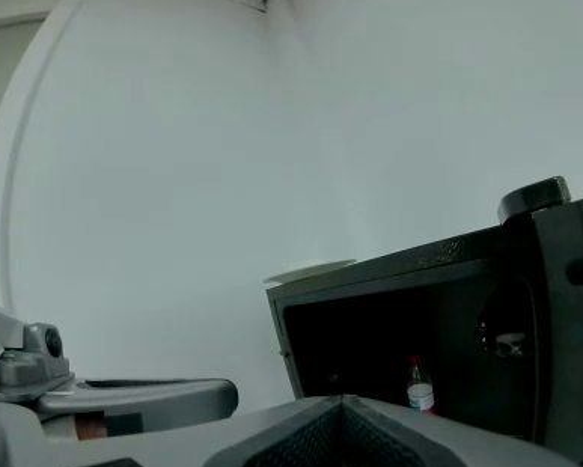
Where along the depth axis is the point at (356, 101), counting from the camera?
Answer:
719mm.
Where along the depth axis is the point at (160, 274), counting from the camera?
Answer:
552mm.
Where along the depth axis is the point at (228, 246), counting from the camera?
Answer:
664mm.
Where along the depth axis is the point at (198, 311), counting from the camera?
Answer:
564mm.
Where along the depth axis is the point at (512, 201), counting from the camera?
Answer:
87mm.
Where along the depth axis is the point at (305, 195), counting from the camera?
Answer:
871mm.
